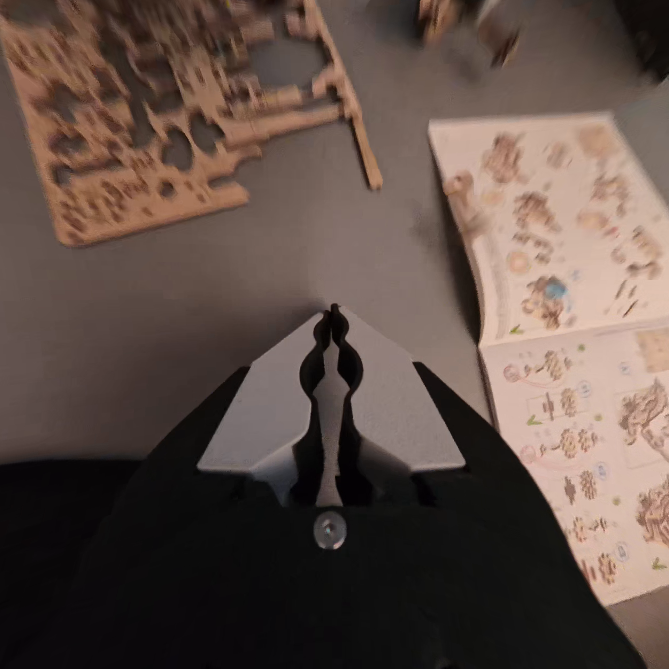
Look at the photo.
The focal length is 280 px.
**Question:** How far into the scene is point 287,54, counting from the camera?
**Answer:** 18.0 cm

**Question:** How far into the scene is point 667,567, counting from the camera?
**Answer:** 16.5 cm

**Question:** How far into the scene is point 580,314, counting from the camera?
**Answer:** 17.0 cm

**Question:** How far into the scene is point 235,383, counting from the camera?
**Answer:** 8.8 cm

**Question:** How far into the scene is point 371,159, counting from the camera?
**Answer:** 17.4 cm

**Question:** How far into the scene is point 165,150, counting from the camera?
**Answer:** 16.2 cm

